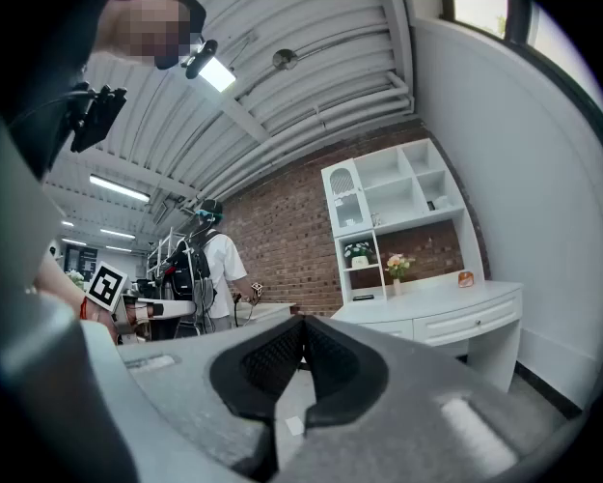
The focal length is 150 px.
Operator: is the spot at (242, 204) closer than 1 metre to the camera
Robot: no
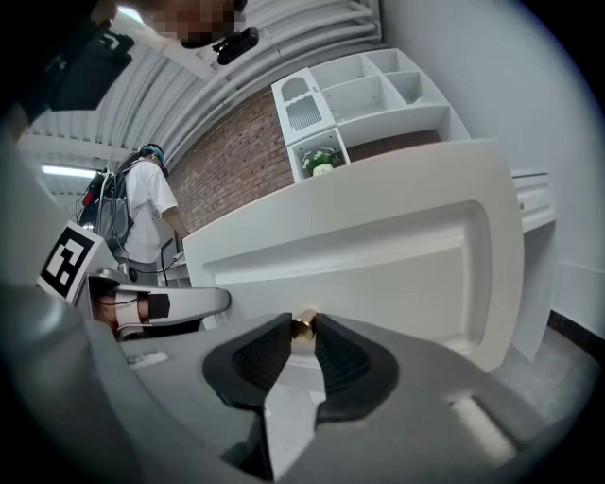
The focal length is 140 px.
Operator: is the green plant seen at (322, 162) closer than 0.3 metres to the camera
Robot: no
